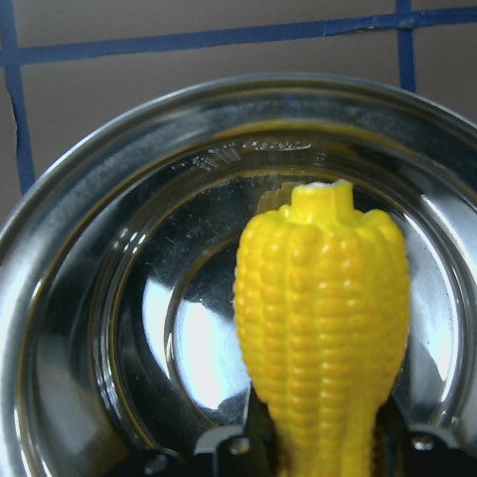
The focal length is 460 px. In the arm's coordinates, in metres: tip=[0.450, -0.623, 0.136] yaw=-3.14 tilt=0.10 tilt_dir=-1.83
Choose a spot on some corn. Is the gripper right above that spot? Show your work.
Corn: pixel (322, 282)
Going straight down, the gripper lands at: (317, 406)
Offset right in the picture ~ -0.003 m
Offset up in the picture ~ 0.048 m
Picture right, in the arm's axes = (cos(yaw), sin(yaw)) = (cos(-3.14), sin(-3.14)) = (-1.000, -0.002)
Picture up, in the arm's axes = (-sin(yaw), cos(yaw)) = (0.002, -1.000)
Move = offset right * picture right + offset up * picture up = -0.003 * (-1.000, -0.002) + 0.048 * (0.002, -1.000) = (0.003, -0.048) m
Target = tip + move = (0.450, -0.623) + (0.003, -0.048) = (0.453, -0.671) m
Distance to move = sqrt(0.003**2 + (-0.048)**2) = 0.048 m
Lined up (within 0.02 m)? 0.048 >= 0.02, so no
